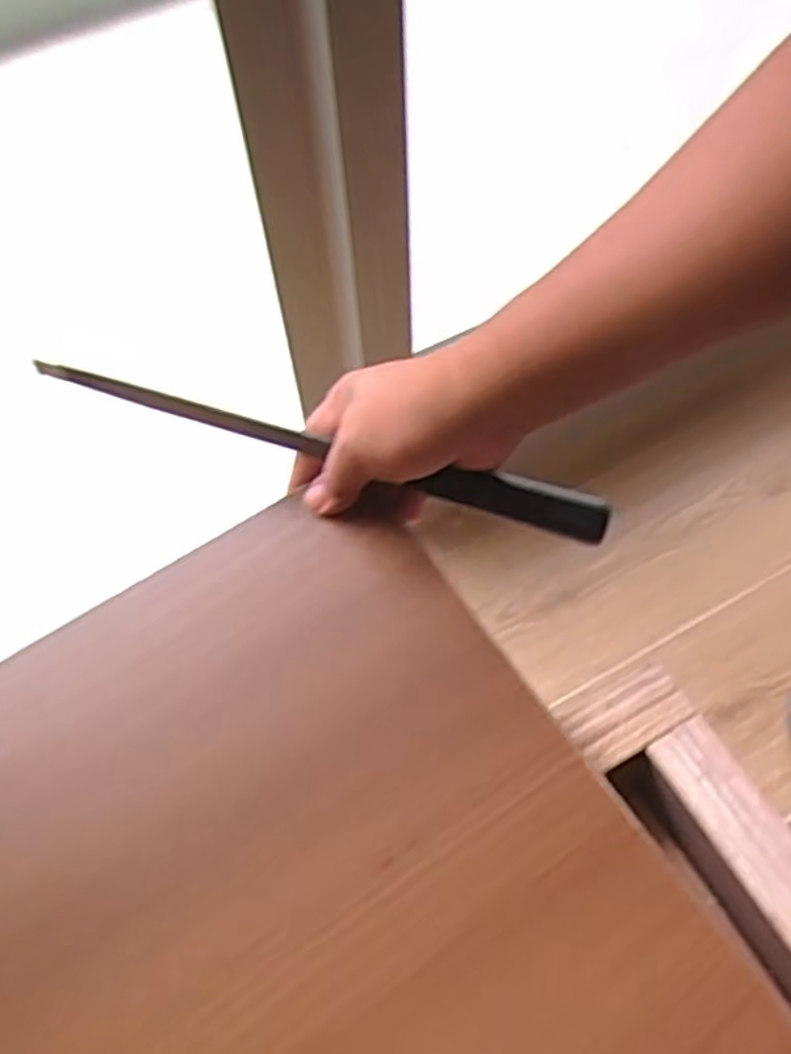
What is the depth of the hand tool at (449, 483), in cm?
46.0
